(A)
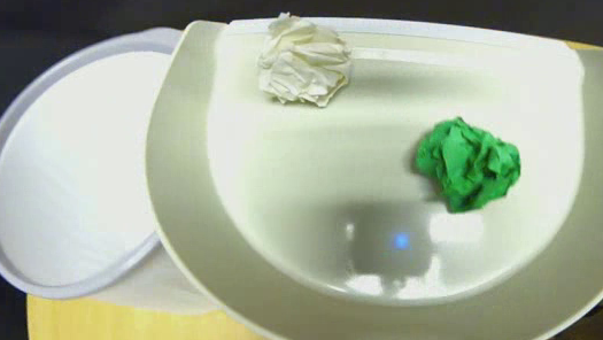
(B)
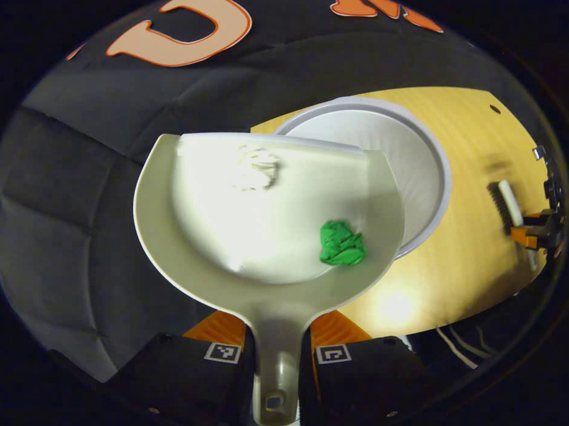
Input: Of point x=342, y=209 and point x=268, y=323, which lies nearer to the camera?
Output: Point x=268, y=323.
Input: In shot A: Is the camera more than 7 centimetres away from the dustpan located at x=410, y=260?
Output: Yes.
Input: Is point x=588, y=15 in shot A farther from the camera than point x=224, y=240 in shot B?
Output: Yes.
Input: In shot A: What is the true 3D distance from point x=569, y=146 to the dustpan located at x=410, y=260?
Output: About 8.7 centimetres.
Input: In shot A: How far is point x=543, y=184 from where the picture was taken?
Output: About 12.3 centimetres.
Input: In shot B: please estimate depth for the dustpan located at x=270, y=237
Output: About 13.5 centimetres.
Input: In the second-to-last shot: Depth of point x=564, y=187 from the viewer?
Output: About 12.1 centimetres.
